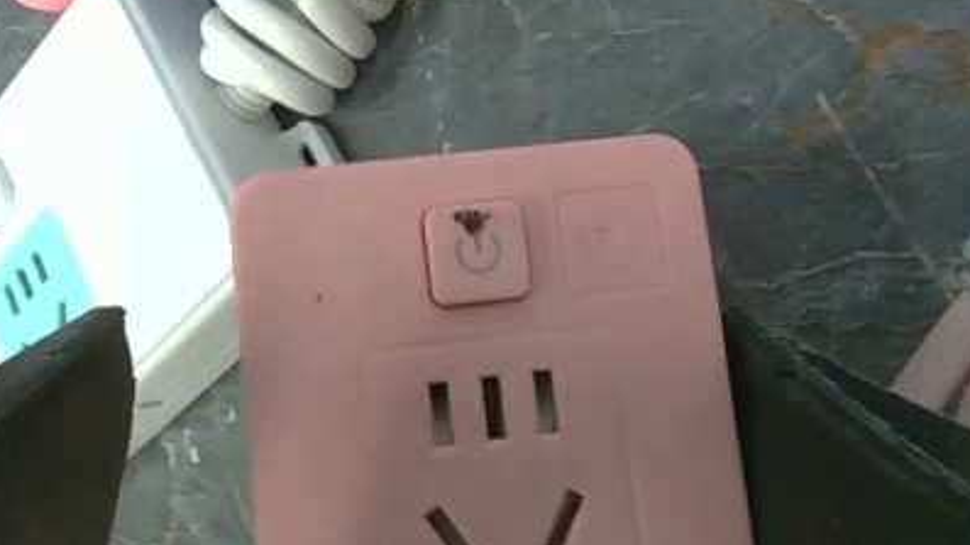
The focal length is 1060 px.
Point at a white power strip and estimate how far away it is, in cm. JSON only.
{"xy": [64, 223], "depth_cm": 22.5}
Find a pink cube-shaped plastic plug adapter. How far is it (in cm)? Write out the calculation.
Position in the image: (482, 321)
Edges: (249, 427), (724, 367)
Apparent size = sqrt((724 - 249)^2 + (427 - 367)^2) = 479 px
Actual size: about 5.7 cm
Depth = focal length * actual size / apparent size = 1060 * 5.7 / 479 = 12.6 cm
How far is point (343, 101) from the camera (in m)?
0.224
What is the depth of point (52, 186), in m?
0.228
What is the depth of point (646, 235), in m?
0.127
